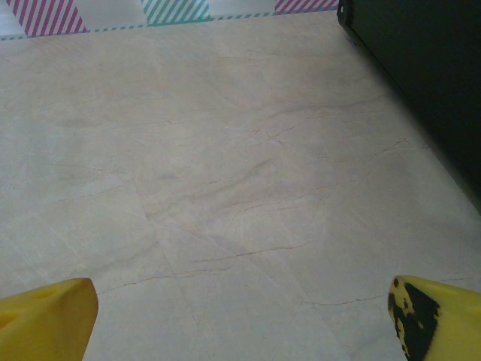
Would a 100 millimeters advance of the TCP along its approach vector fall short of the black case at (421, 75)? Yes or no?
yes
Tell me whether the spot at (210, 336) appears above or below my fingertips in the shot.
below
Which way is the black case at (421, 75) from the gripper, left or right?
right
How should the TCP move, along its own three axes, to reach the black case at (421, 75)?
124 millimeters to the right, then 49 millimeters up, then 145 millimeters forward
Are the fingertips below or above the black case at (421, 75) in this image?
below
